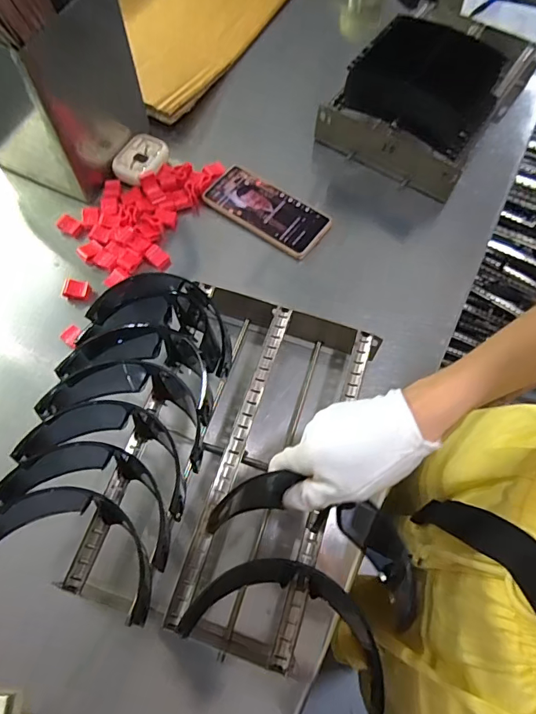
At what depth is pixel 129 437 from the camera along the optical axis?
1.390 feet

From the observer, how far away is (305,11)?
0.882 meters

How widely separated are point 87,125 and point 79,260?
201 mm

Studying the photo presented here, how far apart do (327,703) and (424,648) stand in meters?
0.886

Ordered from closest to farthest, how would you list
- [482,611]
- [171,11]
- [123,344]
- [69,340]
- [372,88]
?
[482,611] < [123,344] < [69,340] < [372,88] < [171,11]

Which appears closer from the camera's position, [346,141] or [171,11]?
[346,141]

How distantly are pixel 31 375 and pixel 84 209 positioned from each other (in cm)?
23.1

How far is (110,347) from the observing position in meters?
0.430

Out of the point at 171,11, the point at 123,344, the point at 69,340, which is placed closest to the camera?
the point at 123,344

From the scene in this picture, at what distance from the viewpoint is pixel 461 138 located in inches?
22.41

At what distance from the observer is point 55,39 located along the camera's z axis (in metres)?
0.588

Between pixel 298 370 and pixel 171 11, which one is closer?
pixel 298 370

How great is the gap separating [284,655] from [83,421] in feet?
0.828

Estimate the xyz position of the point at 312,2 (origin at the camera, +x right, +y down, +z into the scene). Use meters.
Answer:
(0.086, -0.695, 0.885)

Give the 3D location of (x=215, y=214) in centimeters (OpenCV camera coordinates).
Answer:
(-7.0, -18.9, 60.5)

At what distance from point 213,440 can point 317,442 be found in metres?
0.198

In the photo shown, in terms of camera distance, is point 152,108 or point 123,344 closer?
point 123,344

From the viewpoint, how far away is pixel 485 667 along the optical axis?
30.8cm

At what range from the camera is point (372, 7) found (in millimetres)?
939

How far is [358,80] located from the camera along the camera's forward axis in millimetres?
570

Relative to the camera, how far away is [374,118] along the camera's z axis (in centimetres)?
60.0

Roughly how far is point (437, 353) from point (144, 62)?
59.4cm

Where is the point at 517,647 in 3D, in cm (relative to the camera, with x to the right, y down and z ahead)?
(15.8, 18.4, 29.0)
